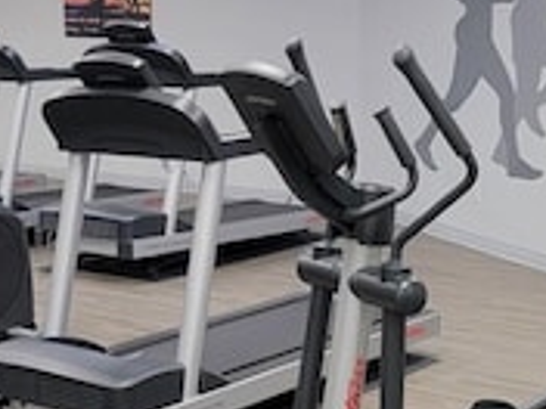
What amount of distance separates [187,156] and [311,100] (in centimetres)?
149

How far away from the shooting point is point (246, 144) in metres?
4.69

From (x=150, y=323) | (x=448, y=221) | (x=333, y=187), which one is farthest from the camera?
(x=448, y=221)

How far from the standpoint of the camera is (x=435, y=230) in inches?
343

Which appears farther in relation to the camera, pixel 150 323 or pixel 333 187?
pixel 150 323

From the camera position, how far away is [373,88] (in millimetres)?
9139

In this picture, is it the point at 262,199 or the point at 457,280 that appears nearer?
the point at 457,280

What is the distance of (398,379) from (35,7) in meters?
9.14

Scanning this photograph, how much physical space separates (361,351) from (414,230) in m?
0.34

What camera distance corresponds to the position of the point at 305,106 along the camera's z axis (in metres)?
2.96

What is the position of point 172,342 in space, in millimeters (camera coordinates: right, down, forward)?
(-408, 557, 5366)

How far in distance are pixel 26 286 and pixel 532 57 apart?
318 centimetres

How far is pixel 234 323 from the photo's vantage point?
568 cm

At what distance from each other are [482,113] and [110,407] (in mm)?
4185

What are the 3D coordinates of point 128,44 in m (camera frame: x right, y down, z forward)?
(-0.78, -0.87, 7.23)

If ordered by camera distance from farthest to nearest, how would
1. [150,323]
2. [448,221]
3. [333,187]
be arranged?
[448,221] → [150,323] → [333,187]

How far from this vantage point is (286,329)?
5556mm

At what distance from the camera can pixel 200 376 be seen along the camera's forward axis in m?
4.77

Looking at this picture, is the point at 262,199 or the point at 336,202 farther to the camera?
the point at 262,199

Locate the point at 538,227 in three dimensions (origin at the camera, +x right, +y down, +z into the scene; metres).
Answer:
(1.50, 0.13, 7.59)

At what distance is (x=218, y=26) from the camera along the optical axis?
10293mm

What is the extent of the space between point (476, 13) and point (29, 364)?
14.0ft

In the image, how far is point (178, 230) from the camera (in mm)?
7774
